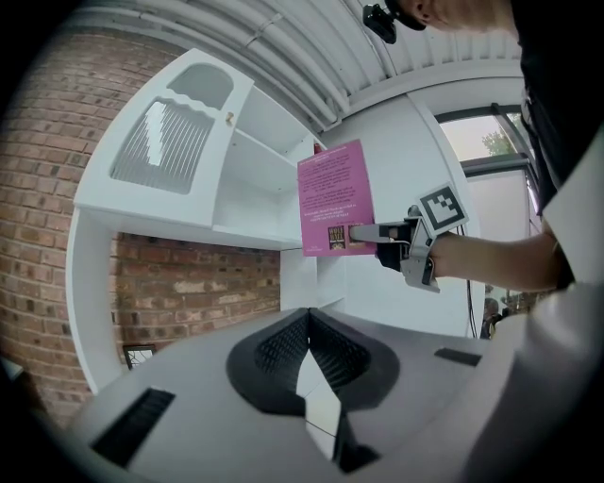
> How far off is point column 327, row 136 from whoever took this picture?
About 143.5 cm
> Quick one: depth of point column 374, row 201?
About 105.4 cm
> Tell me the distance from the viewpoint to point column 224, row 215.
About 54.1 cm
